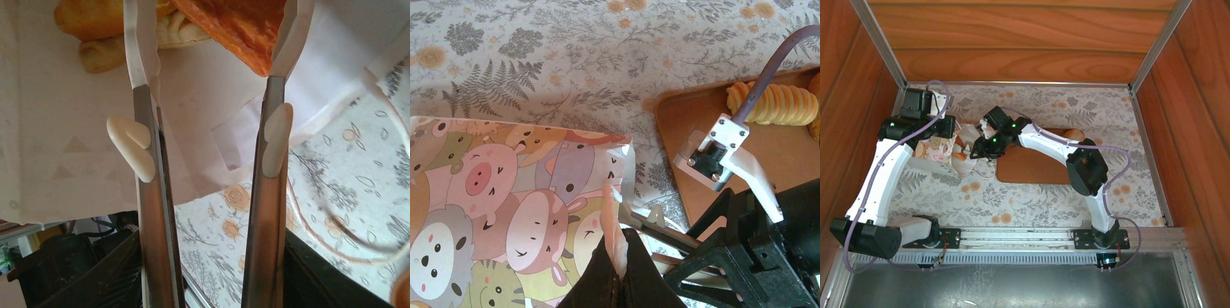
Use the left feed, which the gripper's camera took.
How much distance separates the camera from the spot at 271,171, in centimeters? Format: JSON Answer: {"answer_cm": 7.7}
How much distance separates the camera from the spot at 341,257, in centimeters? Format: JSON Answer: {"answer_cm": 18.1}
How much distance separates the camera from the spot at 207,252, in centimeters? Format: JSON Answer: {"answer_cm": 28.8}
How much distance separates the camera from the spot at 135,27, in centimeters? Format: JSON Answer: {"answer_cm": 9.3}
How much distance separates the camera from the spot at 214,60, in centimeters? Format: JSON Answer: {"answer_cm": 22.5}
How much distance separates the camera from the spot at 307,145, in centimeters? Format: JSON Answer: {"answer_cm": 18.4}
